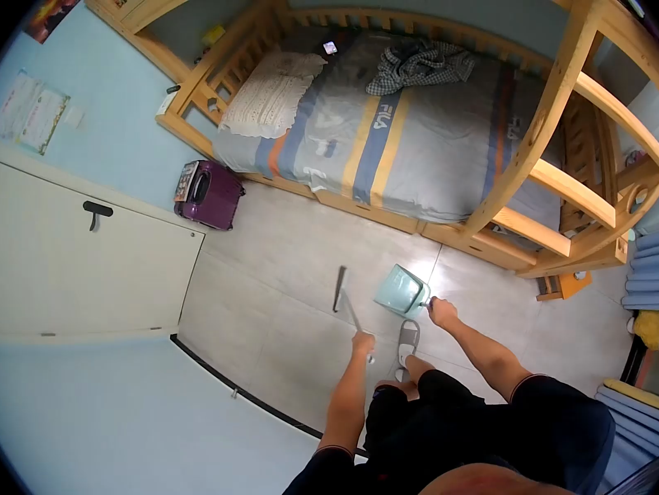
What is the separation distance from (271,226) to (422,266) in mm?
955

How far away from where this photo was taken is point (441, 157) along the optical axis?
990mm

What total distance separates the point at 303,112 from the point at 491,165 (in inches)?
38.80

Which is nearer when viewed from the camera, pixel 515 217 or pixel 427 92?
pixel 515 217

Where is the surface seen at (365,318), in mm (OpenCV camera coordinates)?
(200, 400, 1375)

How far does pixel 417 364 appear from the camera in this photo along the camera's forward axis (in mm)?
1015

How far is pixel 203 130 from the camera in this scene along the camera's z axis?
4.155 feet

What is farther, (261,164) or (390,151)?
(261,164)

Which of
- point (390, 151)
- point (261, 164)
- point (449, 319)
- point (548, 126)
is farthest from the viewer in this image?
point (261, 164)

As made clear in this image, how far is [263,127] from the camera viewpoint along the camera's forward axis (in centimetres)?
126.1

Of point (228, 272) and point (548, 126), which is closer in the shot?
point (548, 126)

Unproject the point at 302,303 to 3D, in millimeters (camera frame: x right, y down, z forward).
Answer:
(-165, 337, 1493)

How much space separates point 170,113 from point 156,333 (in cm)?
152.5

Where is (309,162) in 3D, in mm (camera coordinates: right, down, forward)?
(-100, -419, 1204)

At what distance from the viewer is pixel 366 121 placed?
1142 millimetres

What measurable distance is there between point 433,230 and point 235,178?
4.687 feet

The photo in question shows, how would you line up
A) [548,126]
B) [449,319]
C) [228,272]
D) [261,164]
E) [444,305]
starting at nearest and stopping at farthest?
[548,126]
[449,319]
[444,305]
[261,164]
[228,272]

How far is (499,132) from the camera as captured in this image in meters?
0.943

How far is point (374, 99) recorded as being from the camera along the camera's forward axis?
1.156m

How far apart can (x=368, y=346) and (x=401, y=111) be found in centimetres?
108.7

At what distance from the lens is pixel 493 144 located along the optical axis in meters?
0.940

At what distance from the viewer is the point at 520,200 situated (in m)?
0.912

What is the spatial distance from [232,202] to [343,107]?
1.028 m
